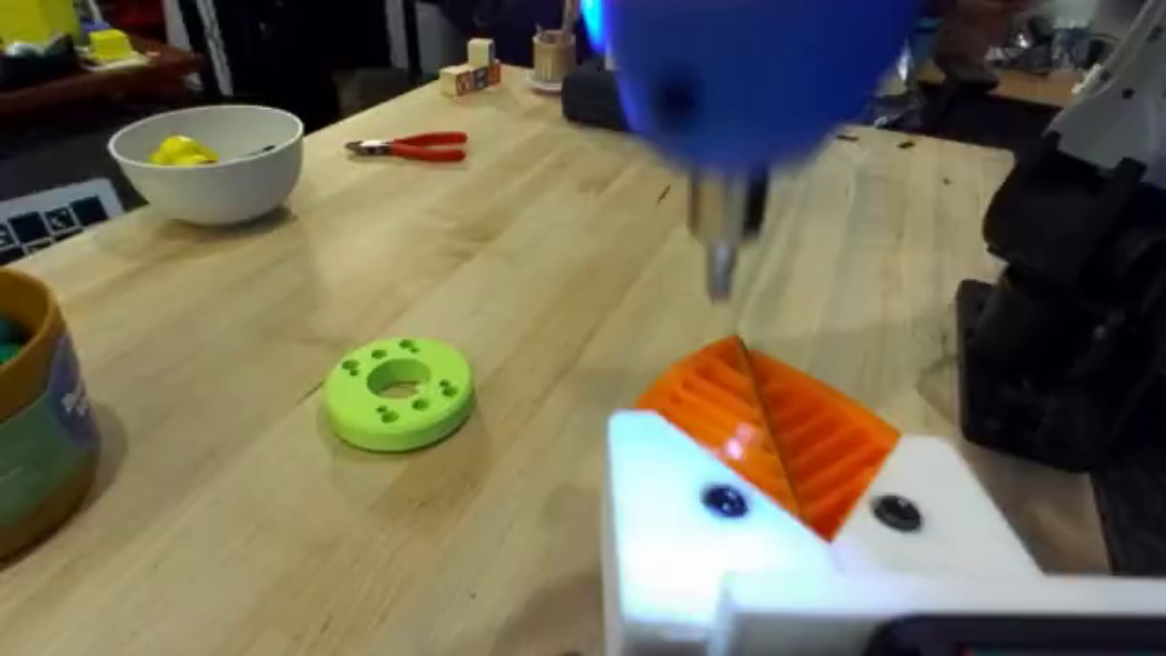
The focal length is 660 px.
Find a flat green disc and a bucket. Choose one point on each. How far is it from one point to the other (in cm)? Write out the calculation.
Flat green disc: pixel (403, 390), depth: about 42.0 cm
Bucket: pixel (37, 429), depth: about 30.1 cm
Difference across the image: about 13.5 cm
Depth difference = 42.0 - 30.1 = 11.9 cm
Straight-line distance = sqrt(difference across the image^2 + depth difference^2) = sqrt(13.5^2 + 11.9^2) = 18.0 cm
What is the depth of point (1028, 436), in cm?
40.3
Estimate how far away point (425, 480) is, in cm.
36.7
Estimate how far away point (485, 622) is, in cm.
30.3
